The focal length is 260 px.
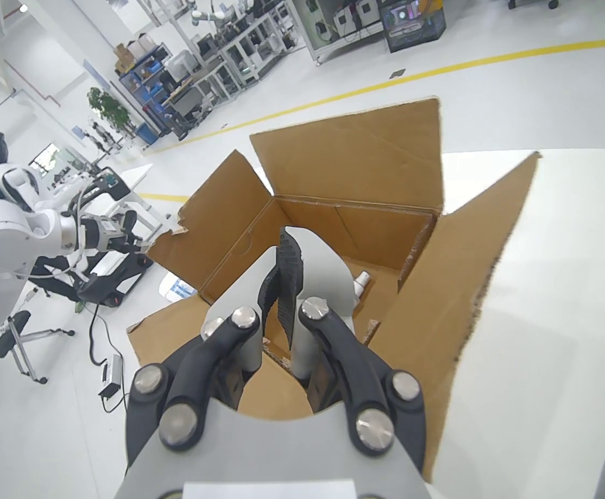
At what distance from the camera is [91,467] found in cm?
122.4

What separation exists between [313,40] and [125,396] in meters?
4.18

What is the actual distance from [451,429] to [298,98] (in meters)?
3.53

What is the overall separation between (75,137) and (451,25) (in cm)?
704.7

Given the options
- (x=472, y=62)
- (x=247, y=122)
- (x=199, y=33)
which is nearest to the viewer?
(x=472, y=62)

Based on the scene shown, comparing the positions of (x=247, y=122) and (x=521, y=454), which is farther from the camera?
(x=247, y=122)

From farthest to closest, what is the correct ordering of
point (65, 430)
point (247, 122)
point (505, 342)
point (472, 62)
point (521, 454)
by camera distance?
point (247, 122)
point (472, 62)
point (65, 430)
point (505, 342)
point (521, 454)

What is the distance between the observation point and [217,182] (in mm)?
422

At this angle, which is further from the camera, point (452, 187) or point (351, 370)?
point (452, 187)

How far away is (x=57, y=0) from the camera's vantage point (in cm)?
362.1

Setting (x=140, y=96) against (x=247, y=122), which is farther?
(x=140, y=96)

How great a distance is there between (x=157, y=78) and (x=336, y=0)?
388.9cm

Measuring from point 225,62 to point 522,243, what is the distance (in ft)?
18.63

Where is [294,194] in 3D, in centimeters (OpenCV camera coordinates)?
(-1.6, -9.4, 44.9)

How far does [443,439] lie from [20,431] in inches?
119.94

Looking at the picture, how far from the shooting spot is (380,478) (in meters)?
0.05

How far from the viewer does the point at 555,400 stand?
27.7 centimetres

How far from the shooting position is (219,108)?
497.6cm

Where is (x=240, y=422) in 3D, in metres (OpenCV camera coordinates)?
(-0.014, 0.040, 0.058)

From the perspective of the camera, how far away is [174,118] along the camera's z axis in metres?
5.08

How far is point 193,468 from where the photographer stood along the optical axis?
5.0 centimetres

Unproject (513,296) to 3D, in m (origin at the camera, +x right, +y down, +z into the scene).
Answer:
(0.286, 0.064, 0.359)

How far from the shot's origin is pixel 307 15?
307.5 cm
